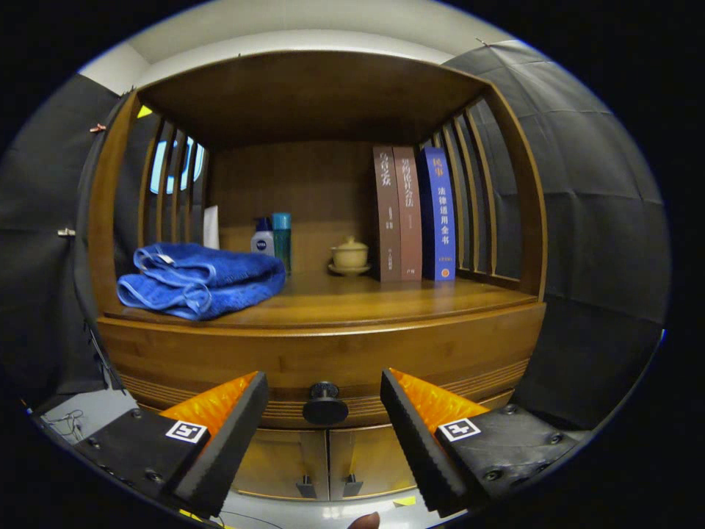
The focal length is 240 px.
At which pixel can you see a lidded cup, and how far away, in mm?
[350, 256], 459 mm

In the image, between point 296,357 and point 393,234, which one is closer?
point 296,357

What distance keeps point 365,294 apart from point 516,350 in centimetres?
21.7

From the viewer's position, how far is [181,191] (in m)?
0.36

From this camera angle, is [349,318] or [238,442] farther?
[349,318]

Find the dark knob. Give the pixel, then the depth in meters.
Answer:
[324,403], 0.157 meters

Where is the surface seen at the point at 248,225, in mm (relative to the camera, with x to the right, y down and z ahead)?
(-238, -107, 515)

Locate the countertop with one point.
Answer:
[365,297]

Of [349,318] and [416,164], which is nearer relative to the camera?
[349,318]

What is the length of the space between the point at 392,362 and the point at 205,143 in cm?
61.4

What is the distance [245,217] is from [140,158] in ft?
2.79

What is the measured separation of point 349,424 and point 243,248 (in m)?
0.47

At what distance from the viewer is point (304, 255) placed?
54.3cm

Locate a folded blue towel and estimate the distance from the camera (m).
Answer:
[200, 279], 0.211 m

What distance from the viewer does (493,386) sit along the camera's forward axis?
0.21 meters

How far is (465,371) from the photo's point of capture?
0.706 feet

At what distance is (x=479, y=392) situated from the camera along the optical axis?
0.21 meters

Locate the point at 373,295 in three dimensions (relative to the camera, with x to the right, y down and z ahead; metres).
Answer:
(0.027, 0.045, 0.303)

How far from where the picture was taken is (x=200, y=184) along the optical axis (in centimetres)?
45.2

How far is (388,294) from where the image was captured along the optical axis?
30.6 centimetres

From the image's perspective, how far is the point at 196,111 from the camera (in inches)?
10.76
